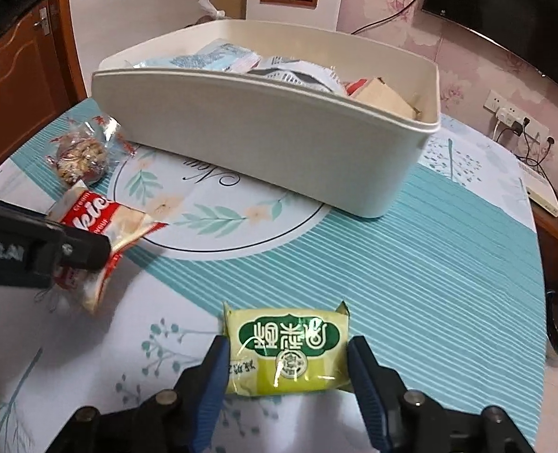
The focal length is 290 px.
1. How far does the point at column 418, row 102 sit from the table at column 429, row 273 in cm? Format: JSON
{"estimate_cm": 23.1}
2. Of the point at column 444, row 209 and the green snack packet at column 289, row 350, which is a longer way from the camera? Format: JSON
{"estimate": "point at column 444, row 209"}
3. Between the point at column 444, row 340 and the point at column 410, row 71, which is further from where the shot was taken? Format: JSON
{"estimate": "point at column 410, row 71"}
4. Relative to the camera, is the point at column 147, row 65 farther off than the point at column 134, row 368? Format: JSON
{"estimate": true}
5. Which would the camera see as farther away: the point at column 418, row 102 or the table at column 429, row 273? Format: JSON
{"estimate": "point at column 418, row 102"}
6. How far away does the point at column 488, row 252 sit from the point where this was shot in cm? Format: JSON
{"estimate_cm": 19.2}
